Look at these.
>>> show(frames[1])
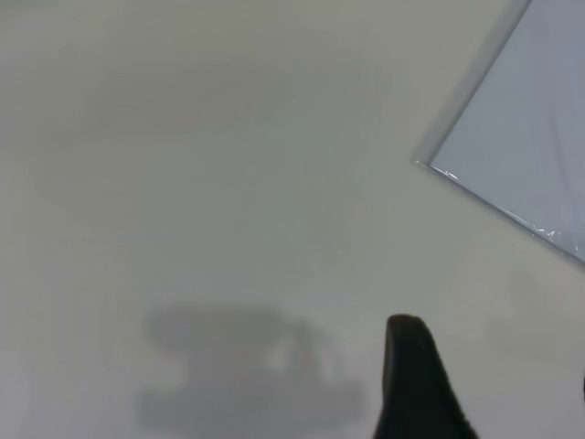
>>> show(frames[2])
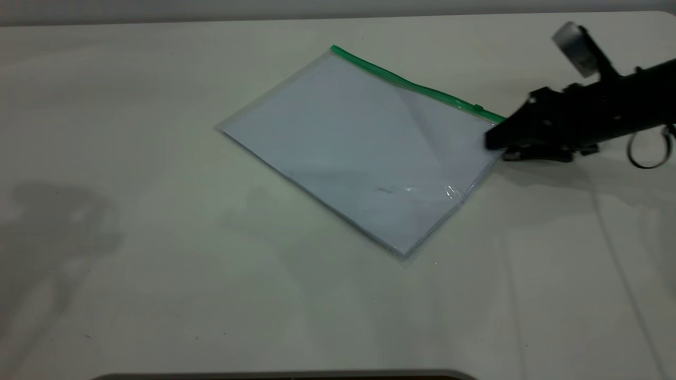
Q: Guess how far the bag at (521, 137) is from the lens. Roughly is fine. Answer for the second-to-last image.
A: 47 centimetres.
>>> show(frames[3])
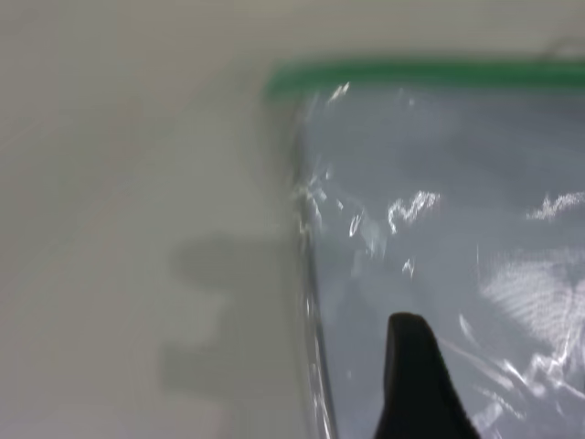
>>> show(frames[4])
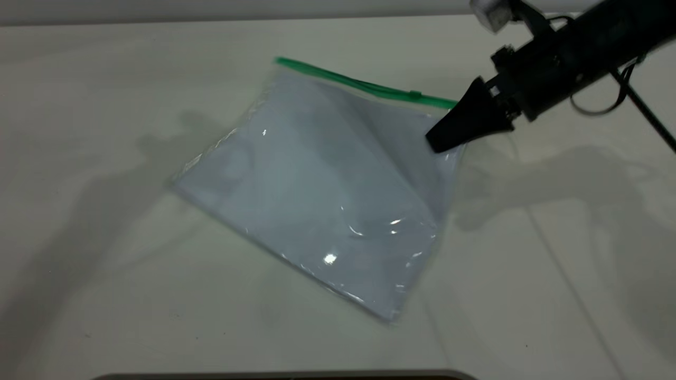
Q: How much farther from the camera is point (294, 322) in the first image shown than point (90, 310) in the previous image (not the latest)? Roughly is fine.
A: 9 centimetres.
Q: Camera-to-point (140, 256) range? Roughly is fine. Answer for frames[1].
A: 43 centimetres.
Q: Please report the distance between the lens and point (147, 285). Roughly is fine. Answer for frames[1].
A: 43 centimetres.
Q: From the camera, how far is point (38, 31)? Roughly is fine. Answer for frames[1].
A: 46 centimetres.
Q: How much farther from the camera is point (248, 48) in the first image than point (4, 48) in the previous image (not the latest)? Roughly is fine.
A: 13 centimetres.
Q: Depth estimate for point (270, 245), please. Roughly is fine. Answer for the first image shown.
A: 44 centimetres.
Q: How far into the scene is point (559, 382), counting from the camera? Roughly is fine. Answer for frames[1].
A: 44 centimetres.
